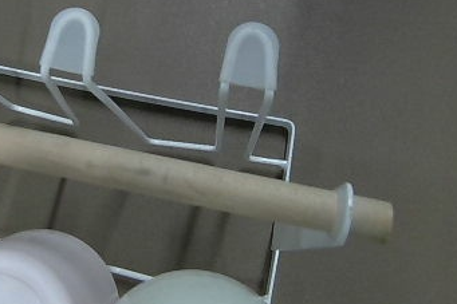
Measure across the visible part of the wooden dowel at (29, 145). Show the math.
True size ≈ 1.3 cm
Opposite edges: (25, 169), (33, 130)
Apparent size = √((33 − 25)² + (169 − 130)²) = 40 px
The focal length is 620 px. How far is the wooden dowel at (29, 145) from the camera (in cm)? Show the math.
Distance = focal length × true size ÷ apparent size = 620 × 1.3 ÷ 40 = 20.1 cm
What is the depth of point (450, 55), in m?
0.39
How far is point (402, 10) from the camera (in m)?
0.40
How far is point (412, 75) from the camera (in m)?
0.39
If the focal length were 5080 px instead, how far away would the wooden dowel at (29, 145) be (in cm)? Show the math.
Distance = focal length × true size ÷ apparent size = 5080 × 1.3 ÷ 40 = 165.1 cm
